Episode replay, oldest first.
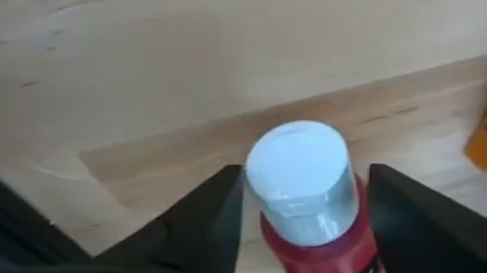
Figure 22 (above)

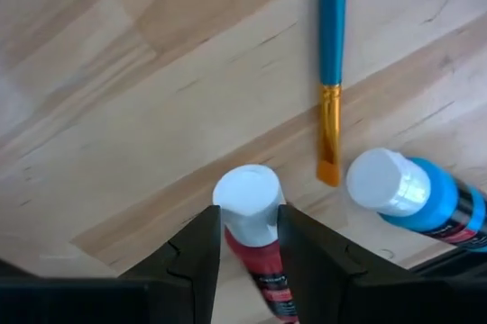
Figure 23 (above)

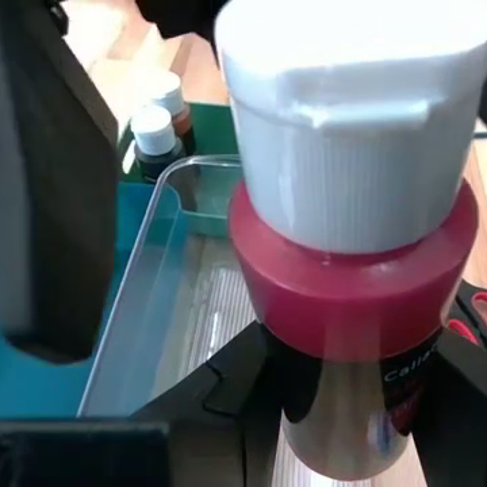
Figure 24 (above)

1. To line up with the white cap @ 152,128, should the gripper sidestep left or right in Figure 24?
Left.
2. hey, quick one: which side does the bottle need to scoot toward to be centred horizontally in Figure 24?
Right.
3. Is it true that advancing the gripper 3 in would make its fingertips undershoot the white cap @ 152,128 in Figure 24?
Yes.
